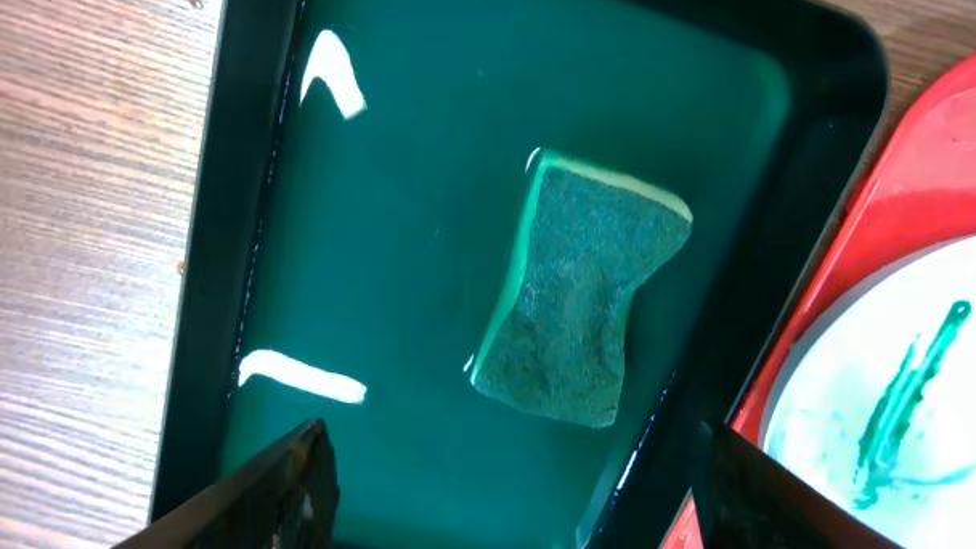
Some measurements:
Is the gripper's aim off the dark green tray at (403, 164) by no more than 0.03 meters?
No

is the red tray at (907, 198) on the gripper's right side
Yes

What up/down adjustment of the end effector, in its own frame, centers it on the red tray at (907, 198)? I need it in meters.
You need 0.007 meters up.

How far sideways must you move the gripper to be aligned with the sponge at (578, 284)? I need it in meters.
Close to 0.022 meters to the right.

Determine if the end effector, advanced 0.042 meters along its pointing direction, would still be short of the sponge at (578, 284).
Yes

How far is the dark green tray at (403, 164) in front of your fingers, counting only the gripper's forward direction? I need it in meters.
Looks like 0.116 meters.

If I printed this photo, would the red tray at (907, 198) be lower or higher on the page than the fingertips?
The red tray at (907, 198) is higher in the photo.

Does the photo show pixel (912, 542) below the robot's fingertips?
Yes.

